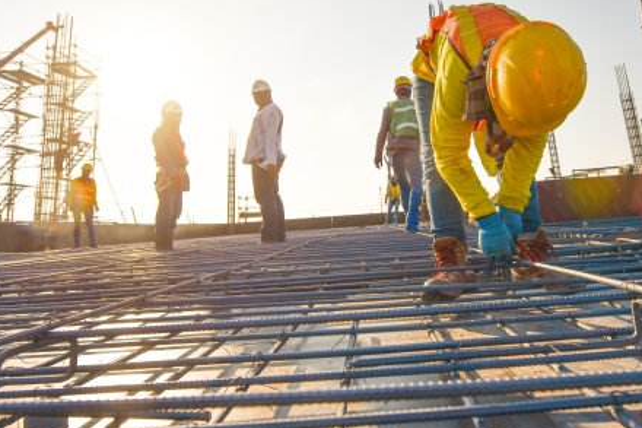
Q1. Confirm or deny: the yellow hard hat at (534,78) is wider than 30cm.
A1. No

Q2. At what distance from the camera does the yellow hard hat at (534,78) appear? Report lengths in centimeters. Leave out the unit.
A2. 131.7

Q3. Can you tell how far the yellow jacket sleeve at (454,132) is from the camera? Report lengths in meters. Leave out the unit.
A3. 1.615

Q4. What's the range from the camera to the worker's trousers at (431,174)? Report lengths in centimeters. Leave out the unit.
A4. 181.3

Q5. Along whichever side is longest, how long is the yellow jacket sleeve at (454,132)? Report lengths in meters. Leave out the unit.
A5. 0.546

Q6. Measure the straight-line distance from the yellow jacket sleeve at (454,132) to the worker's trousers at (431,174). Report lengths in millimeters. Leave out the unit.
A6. 234

